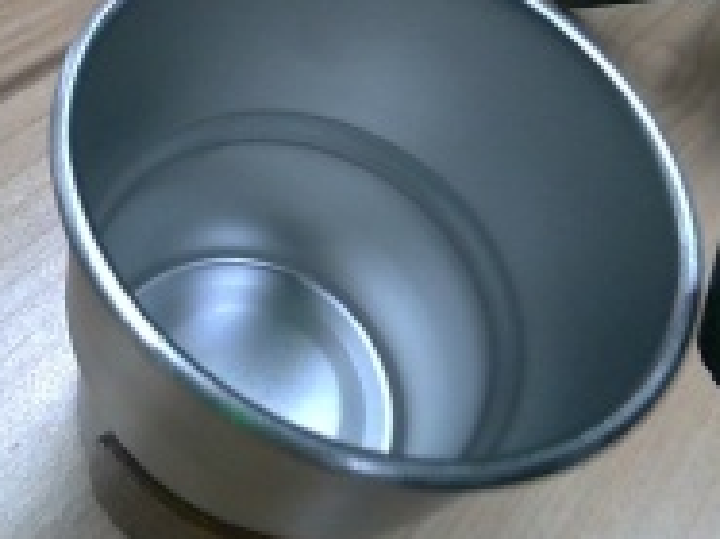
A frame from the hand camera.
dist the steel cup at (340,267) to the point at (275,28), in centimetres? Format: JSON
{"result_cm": 4.8}
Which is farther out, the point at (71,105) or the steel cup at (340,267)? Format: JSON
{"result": "steel cup at (340,267)"}
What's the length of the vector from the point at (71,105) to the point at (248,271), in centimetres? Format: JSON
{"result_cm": 8.0}
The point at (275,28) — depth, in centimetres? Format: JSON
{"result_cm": 12.6}
